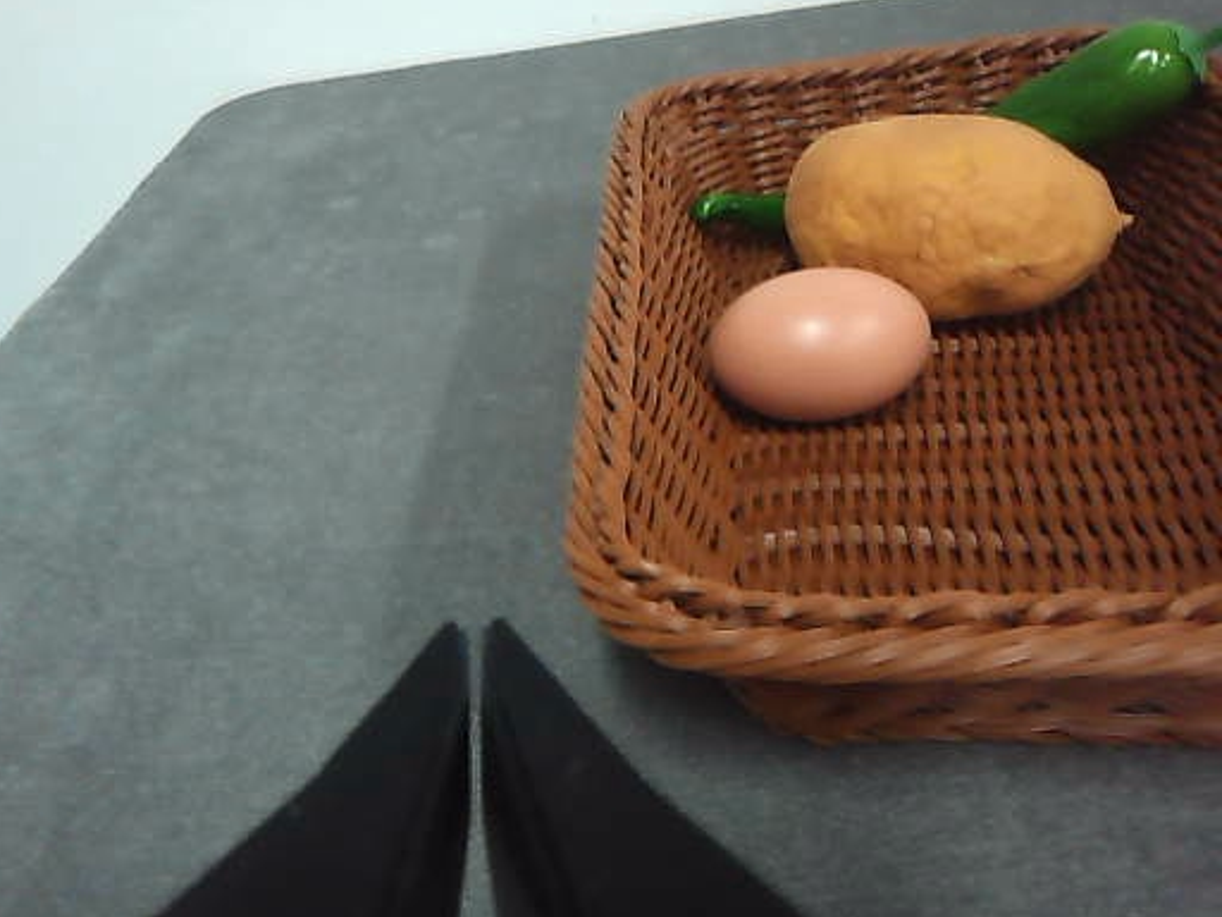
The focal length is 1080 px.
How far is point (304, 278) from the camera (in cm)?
48.1
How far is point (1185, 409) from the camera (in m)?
0.29
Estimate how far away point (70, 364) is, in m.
0.45
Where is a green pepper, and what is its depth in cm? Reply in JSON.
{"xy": [1103, 84], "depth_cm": 34.4}
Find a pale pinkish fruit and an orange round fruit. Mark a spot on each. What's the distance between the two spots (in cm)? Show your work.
Pale pinkish fruit: at (817, 342), depth: about 29.2 cm
Orange round fruit: at (953, 213), depth: about 30.7 cm
Offset across the image: about 5.7 cm
Depth offset = 30.7 - 29.2 = 1.5 cm
Total distance = sqrt(offset across the image^2 + depth offset^2) = sqrt(5.7^2 + 1.5^2) = 5.9 cm
